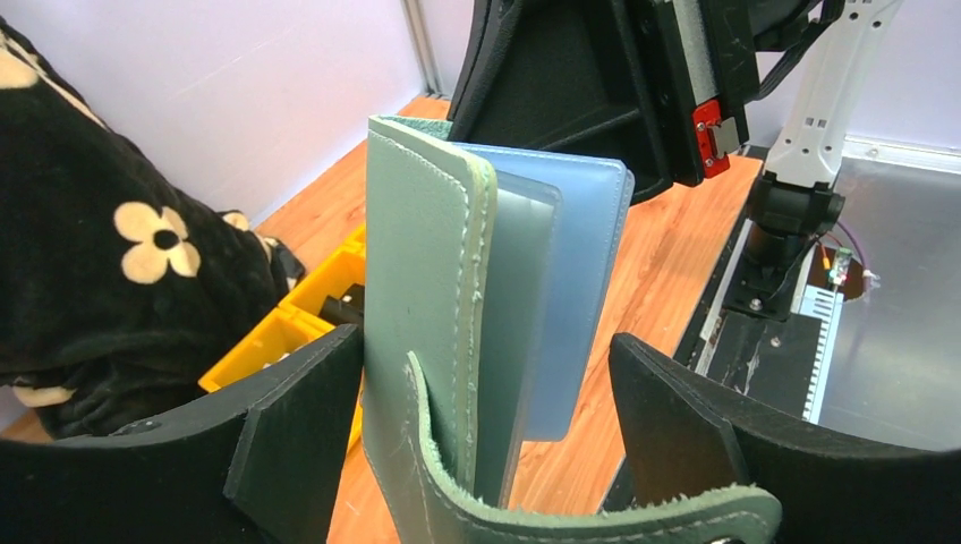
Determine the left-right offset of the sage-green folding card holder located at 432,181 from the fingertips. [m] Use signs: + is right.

-0.009

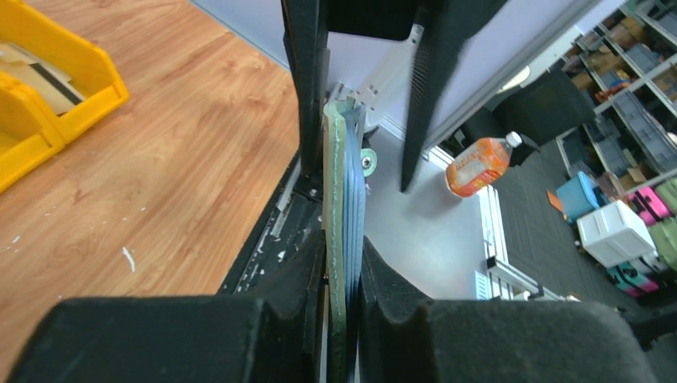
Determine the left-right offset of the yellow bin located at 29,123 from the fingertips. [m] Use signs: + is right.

-0.360

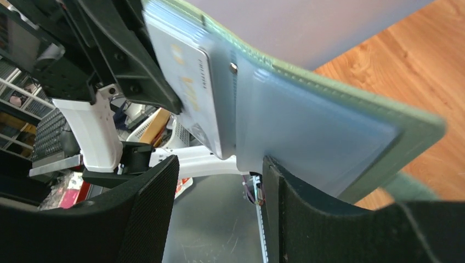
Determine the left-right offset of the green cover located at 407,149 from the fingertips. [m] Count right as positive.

0.075

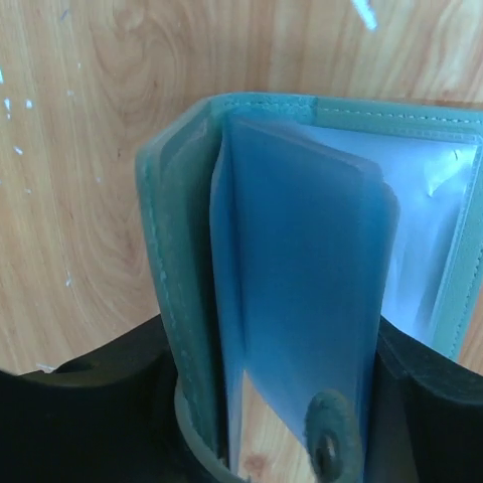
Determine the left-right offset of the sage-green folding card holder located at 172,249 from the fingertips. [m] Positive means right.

-0.019

